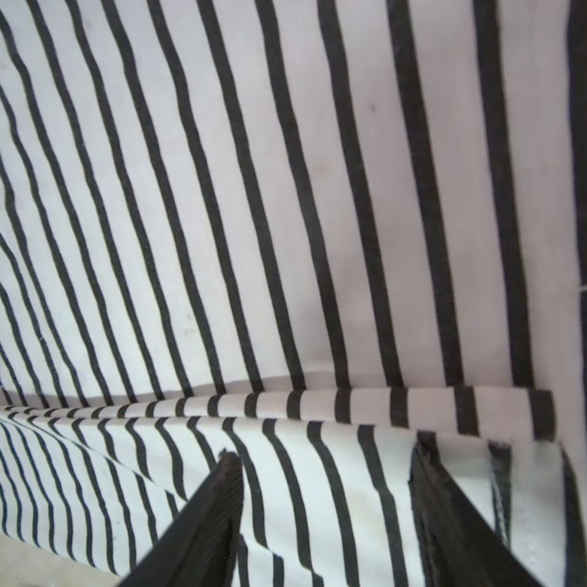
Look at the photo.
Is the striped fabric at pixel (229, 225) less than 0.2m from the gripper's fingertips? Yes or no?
yes

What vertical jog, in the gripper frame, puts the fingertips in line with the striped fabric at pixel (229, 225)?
up: 0.051m

